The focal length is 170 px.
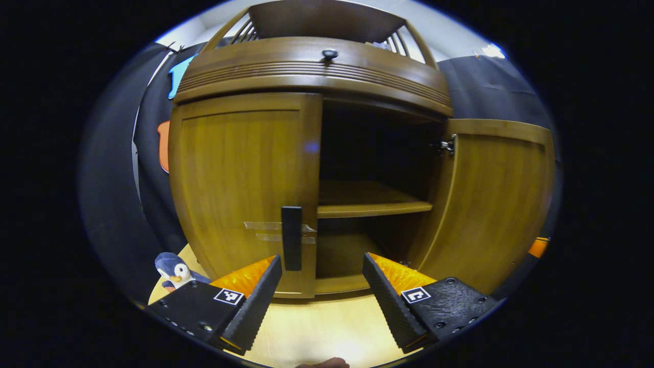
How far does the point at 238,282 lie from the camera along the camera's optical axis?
0.081 m

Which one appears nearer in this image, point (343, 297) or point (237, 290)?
point (237, 290)

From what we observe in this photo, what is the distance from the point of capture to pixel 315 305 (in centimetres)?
37.6

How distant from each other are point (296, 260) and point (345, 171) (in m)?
0.392

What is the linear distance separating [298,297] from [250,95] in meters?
0.492

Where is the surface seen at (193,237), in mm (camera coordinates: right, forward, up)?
(-260, 230, -116)

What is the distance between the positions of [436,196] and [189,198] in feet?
1.592

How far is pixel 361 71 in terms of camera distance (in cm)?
19.1

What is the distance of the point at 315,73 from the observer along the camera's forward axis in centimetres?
18.2

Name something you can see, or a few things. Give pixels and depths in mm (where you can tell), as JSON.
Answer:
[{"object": "small black knob", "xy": [329, 53]}, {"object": "tabletop", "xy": [317, 326]}, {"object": "penguin toy", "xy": [173, 271]}, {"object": "shoe cabinet", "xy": [246, 168], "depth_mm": 222}]

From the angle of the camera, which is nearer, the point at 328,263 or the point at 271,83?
the point at 271,83

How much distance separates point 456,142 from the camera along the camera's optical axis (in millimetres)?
236

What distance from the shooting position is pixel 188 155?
0.189m

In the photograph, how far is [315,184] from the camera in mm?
252

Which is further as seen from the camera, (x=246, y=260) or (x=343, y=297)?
(x=343, y=297)

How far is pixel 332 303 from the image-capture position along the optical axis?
0.385 m

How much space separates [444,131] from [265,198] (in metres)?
0.374

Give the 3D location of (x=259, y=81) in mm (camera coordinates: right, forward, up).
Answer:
(-93, 172, 167)
